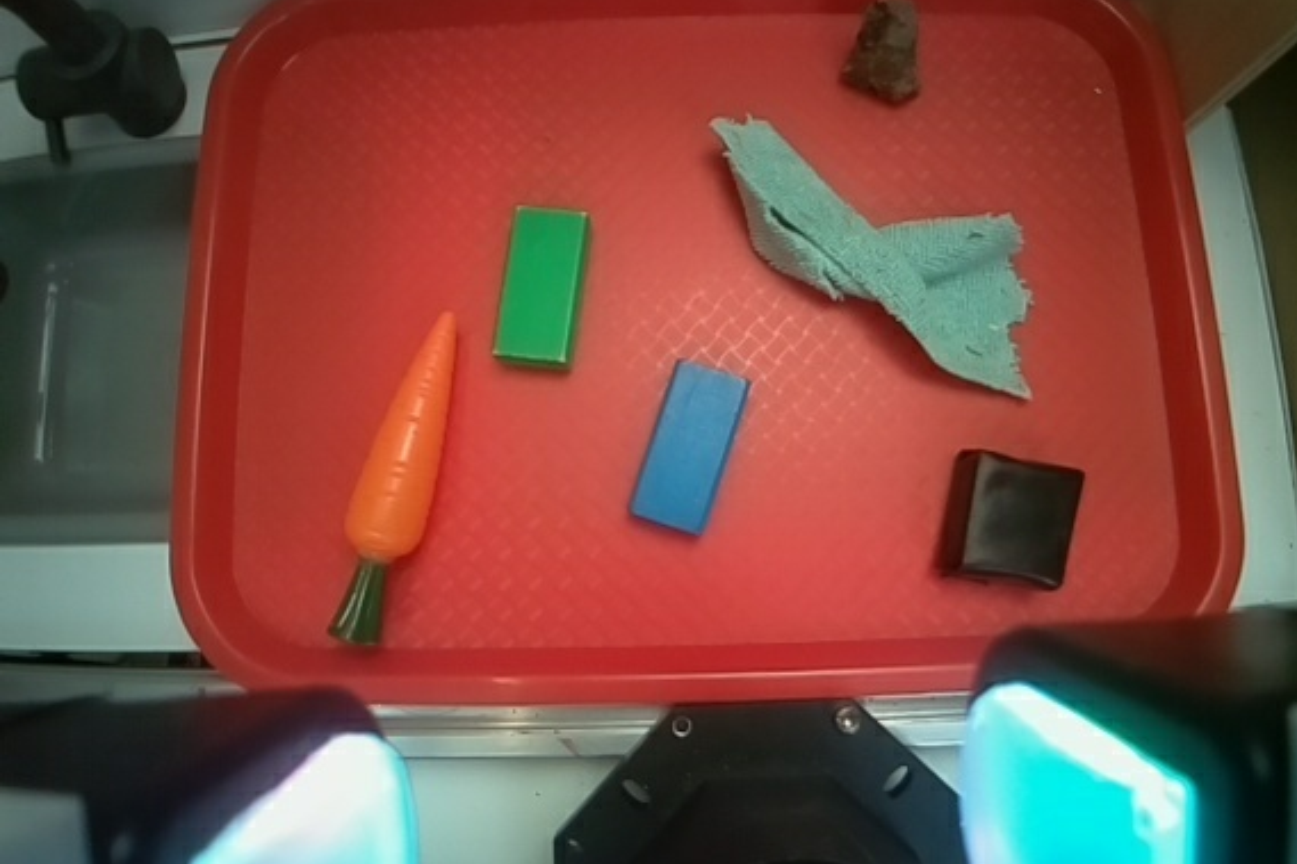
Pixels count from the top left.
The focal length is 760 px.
What's the depth to the red tray?
[A] 43.9 cm [B] 28.3 cm [C] 18.3 cm [D] 68.1 cm

[B] 28.3 cm

How wide is the black block located at (1015,518) from the gripper's point of view?
[A] 2.2 cm [B] 1.1 cm [C] 4.6 cm [D] 0.5 cm

[C] 4.6 cm

4 cm wide hole, the green block located at (543,286) pass or not
[A] Yes [B] No

[A] Yes

How far into the scene is the blue block located at (691,445), counting from the camera?
[A] 20.0 cm [B] 28.3 cm

[B] 28.3 cm

From the blue block located at (691,445), how far is the red tray located at (682,657)?
[A] 4.0 cm [B] 8.0 cm

[B] 8.0 cm

